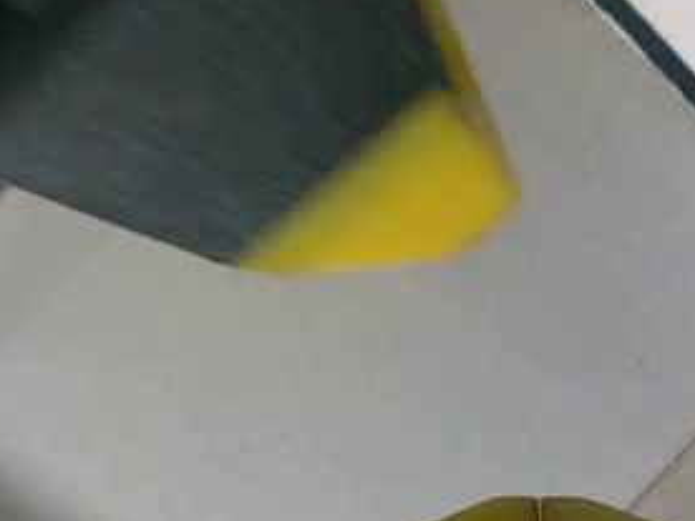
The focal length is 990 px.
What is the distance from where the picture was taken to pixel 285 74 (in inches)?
4.26

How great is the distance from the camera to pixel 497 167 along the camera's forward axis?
0.403 ft

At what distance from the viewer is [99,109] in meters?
0.112

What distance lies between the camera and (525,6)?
17.4 centimetres

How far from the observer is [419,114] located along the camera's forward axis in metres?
0.110
